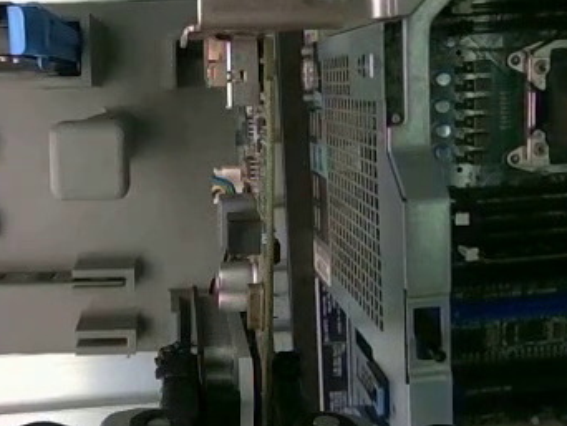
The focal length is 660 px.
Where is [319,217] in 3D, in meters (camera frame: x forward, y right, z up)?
(0.369, 0.019, -0.002)

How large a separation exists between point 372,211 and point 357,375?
0.125 meters

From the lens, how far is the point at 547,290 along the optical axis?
1.358 ft

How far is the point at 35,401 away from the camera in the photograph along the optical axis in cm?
39.8

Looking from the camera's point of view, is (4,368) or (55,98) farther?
(4,368)

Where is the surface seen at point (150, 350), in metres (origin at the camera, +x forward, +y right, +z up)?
(0.398, -0.082, -0.084)

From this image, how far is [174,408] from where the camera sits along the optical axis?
0.390 feet

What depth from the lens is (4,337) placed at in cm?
38.1

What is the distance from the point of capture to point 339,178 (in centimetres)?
31.8

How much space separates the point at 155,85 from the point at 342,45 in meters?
0.127

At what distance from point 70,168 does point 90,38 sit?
11.8 centimetres

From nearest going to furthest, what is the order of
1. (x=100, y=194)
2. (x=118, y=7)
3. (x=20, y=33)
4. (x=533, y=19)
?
1. (x=20, y=33)
2. (x=100, y=194)
3. (x=118, y=7)
4. (x=533, y=19)

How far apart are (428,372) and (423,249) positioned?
46 millimetres

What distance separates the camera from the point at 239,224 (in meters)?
0.156

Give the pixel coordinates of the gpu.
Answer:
(262, 164)

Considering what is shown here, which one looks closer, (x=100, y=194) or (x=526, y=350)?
(x=100, y=194)

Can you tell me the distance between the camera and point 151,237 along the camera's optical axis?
0.386m

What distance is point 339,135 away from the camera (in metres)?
0.310
